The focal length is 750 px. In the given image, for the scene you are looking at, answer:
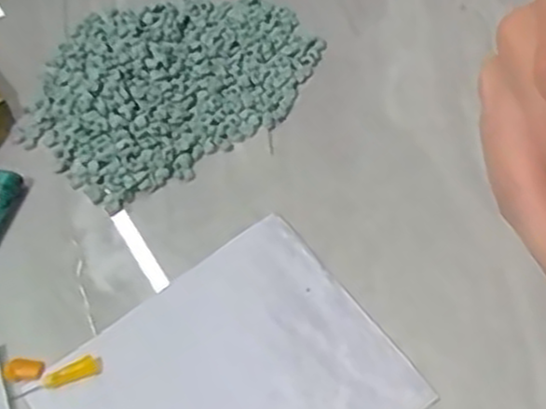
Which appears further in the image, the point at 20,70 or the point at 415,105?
the point at 20,70

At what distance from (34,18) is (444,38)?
216mm

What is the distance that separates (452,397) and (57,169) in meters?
0.193

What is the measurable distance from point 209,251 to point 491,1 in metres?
0.185

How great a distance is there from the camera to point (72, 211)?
32.5 cm

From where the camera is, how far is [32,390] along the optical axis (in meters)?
0.285

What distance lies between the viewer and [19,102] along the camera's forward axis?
0.365m

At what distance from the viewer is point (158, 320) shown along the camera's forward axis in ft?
0.948

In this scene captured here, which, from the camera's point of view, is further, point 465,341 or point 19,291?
point 19,291

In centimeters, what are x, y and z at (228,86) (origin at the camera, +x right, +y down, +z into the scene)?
(-2.0, -5.4, 34.3)

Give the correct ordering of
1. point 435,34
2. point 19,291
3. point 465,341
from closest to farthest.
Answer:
point 465,341
point 19,291
point 435,34

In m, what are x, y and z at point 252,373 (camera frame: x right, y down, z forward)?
(-0.006, 0.058, 0.270)

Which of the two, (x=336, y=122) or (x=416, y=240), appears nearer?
(x=416, y=240)

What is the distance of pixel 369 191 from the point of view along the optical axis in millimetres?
302

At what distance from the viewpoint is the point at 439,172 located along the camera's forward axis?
11.80 inches

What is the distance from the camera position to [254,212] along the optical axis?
12.11 inches

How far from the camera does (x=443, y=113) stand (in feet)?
1.044

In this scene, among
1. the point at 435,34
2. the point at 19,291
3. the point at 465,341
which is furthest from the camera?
the point at 435,34

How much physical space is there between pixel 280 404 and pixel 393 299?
54 millimetres

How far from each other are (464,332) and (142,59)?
18.9cm

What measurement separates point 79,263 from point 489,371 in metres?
0.163

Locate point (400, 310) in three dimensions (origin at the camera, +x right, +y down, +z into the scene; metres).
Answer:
(0.046, 0.039, 0.273)

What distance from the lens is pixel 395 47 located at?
13.60 inches
